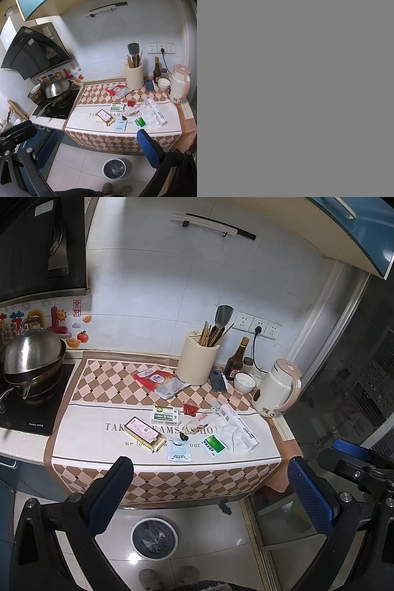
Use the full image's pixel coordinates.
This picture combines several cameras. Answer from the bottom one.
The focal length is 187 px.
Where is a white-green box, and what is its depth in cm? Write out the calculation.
Position in the image: (166, 415)
Edges: (152, 415), (179, 417)
Apparent span = √((179 − 152)² + (417 − 415)²) = 27 px
Actual span ≈ 10.1 cm
Depth = focal length × actual span ÷ apparent span = 187 × 10.1 ÷ 27 = 70.0 cm
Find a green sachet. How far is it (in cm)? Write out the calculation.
Position in the image: (212, 445)
Edges: (207, 437), (220, 453)
Apparent span = √((220 − 207)² + (453 − 437)²) = 21 px
Actual span ≈ 7.2 cm
Depth = focal length × actual span ÷ apparent span = 187 × 7.2 ÷ 21 = 64.1 cm
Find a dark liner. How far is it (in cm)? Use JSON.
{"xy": [154, 538], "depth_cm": 79.2}
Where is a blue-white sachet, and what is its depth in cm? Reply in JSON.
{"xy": [179, 453], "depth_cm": 57.2}
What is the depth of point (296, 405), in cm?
94.0
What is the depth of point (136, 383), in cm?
73.1
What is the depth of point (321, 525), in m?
0.062
